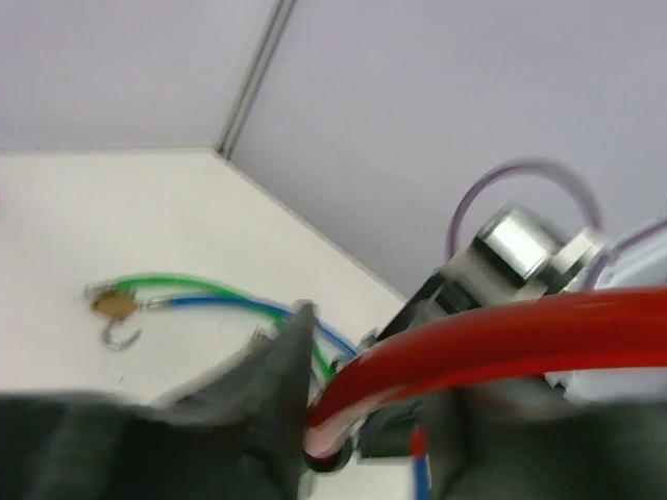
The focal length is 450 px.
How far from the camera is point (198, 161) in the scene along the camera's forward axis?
903 millimetres

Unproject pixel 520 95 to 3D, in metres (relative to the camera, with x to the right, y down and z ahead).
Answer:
(0.317, -0.262, 0.736)

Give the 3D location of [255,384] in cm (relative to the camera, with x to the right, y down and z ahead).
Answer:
(-1.4, 2.4, 8.2)

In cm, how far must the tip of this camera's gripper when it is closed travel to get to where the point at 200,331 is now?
42.8

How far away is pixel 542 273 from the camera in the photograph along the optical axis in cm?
24.7

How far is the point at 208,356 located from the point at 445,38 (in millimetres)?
651

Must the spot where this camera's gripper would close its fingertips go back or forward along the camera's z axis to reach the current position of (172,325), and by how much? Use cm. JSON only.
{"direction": "forward", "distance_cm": 37.8}

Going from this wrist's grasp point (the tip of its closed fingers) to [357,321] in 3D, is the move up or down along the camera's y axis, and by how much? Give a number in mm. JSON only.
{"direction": "down", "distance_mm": 92}

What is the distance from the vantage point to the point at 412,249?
89.8 cm

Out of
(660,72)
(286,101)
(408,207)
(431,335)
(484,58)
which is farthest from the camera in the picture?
(286,101)

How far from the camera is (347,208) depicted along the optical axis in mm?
948

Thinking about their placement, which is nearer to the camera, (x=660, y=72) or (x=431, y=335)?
(x=431, y=335)

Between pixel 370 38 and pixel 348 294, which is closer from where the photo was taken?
pixel 348 294

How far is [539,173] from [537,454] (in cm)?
79.3

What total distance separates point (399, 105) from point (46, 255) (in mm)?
613

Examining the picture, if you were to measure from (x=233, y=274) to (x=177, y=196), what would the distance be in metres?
0.20

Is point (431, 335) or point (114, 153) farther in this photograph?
point (114, 153)

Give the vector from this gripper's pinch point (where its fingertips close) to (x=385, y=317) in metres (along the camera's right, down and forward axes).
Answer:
(0.076, 0.093, 0.599)

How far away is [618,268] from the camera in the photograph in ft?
1.29

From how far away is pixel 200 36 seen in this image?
32.40 inches

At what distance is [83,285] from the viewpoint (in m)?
0.52

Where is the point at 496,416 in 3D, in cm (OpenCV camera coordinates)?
(2.1, 2.2, 5.7)

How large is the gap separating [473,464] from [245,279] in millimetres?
612

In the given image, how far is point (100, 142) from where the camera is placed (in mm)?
793

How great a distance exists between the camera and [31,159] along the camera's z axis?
66.4cm

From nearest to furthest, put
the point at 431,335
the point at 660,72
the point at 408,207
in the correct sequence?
the point at 431,335 < the point at 660,72 < the point at 408,207

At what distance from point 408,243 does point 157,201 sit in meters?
0.46
